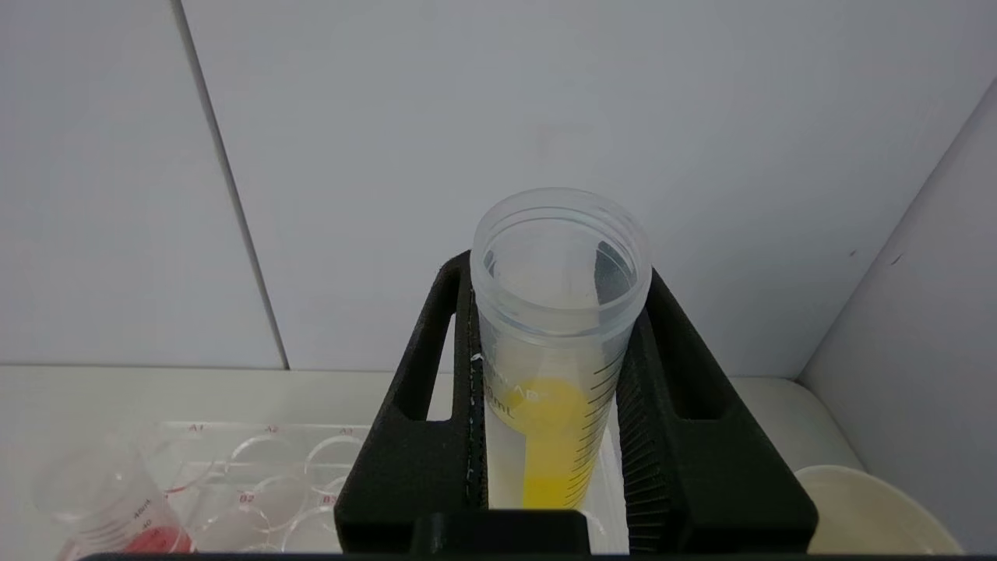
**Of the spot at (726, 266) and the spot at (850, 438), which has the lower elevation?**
the spot at (850, 438)

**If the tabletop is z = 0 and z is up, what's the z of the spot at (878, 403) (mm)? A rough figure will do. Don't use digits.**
forty-three millimetres

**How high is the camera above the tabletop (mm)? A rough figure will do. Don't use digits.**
two hundred ninety-eight millimetres

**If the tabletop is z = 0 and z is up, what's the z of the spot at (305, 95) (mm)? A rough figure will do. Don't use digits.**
two hundred seven millimetres

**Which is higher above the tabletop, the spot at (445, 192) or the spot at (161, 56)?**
the spot at (161, 56)

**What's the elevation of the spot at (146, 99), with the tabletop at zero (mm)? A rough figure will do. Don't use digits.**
two hundred one millimetres

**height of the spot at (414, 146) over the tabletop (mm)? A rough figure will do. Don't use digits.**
one hundred eighty-three millimetres

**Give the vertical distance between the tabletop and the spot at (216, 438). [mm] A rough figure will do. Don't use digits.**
zero millimetres

